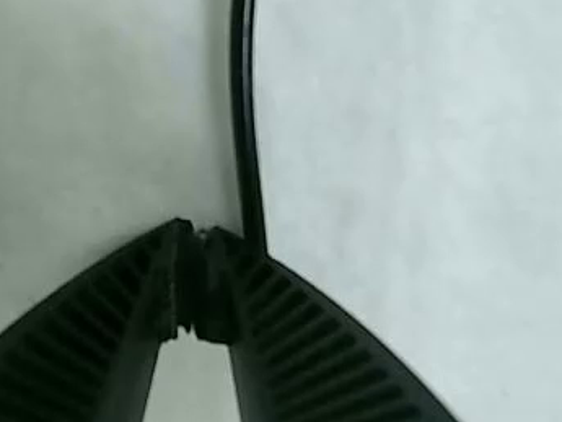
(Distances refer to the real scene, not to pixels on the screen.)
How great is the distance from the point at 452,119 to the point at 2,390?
0.084 metres

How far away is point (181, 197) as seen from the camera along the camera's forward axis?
128 millimetres

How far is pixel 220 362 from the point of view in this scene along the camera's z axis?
0.473 ft

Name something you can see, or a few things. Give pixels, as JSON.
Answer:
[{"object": "thin black cable", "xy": [243, 8]}]

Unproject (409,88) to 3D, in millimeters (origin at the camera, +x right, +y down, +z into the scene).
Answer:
(22, -21, 124)

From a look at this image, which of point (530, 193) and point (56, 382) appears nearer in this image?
point (56, 382)

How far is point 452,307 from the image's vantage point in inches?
5.83

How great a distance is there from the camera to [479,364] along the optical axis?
6.13 inches

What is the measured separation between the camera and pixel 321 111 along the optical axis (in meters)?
0.127

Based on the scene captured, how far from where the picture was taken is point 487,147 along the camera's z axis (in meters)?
0.133

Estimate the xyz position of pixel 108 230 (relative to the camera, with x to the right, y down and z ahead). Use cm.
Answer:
(-3.0, 0.3, 12.8)

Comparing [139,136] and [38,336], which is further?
[139,136]

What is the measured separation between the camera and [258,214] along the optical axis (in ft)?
0.419

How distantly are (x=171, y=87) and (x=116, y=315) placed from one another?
0.123 ft

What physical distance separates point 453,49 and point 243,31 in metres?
0.036

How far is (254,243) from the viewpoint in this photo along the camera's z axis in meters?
0.129

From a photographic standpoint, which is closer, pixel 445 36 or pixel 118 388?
pixel 118 388

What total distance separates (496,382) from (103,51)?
10.4 cm
